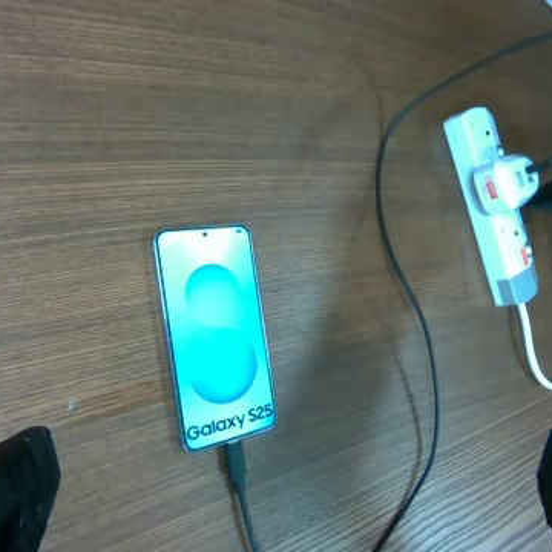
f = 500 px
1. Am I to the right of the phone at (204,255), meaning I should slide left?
Yes
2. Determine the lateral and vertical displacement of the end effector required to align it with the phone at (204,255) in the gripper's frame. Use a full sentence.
The sideways and vertical offset from the gripper's axis to the phone at (204,255) is 6.6 cm to the left and 6.2 cm down.
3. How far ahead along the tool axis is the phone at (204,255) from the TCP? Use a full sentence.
The axial distance from the jaws to the phone at (204,255) is 23.6 cm.
